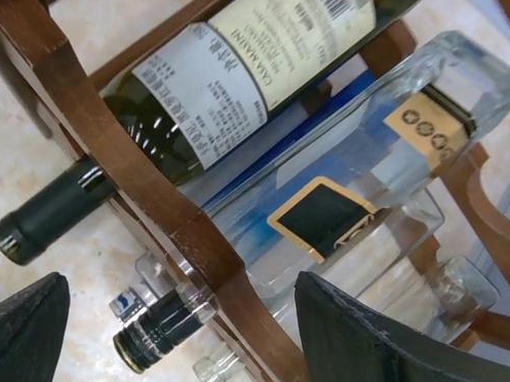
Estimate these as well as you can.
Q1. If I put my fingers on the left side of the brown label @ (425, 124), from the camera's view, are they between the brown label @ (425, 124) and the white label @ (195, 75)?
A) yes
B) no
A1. A

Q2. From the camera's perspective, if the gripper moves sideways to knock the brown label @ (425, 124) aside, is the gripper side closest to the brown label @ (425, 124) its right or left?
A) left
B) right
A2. B

